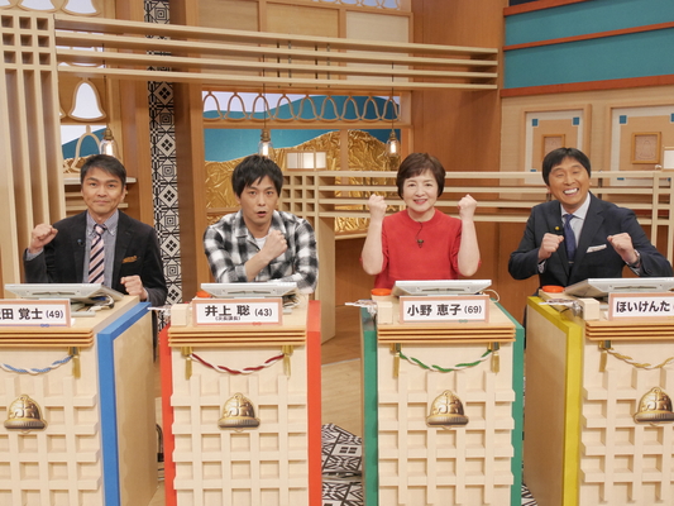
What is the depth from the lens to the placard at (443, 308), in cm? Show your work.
Edge pixels: (399, 309), (488, 308)
Actual size across the view ≈ 30.2 cm
Size in the image = √((488 - 399)² + (309 - 308)²) = 89 px
Focal length ≈ 820 px
Distance = focal length · actual size / size in the image = 820 · 30.2 / 89 = 278.2 cm
